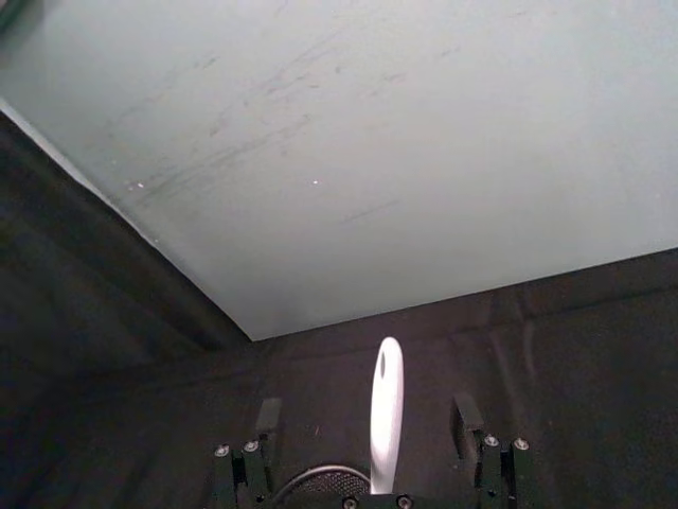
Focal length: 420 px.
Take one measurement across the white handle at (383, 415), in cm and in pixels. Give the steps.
Physical span ~ 1.2 cm
Opposite edges: (370, 415), (400, 416)
Apparent span = sqrt((400 - 370)**2 + (416 - 415)**2) = 30 px
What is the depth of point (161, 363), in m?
0.620
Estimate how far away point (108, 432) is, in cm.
56.1
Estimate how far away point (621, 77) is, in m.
0.507
